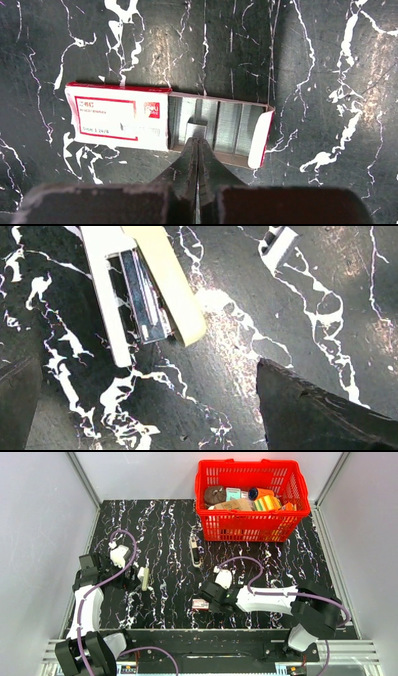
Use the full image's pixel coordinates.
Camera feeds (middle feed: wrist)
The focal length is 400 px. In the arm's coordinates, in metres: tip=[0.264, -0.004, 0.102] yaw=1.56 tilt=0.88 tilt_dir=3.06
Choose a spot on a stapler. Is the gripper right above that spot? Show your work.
Stapler: pixel (134, 278)
Going straight down, the gripper lands at: (132, 351)
Offset right in the image ~ -0.001 m
Offset up in the image ~ 0.041 m
Image right, in the arm's axes = (cos(yaw), sin(yaw)) = (cos(1.56), sin(1.56)) = (0.011, 1.000)
Image up, in the arm's axes = (-sin(yaw), cos(yaw)) = (-1.000, 0.011)
Move = offset right * image right + offset up * image up = -0.001 * (0.011, 1.000) + 0.041 * (-1.000, 0.011) = (-0.041, -0.001) m
Target = tip + move = (0.264, -0.004) + (-0.041, -0.001) = (0.223, -0.005) m
Distance to move = sqrt((-0.041)**2 + (-0.001)**2) = 0.041 m
Lined up (within 0.02 m)? 0.041 >= 0.02, so no
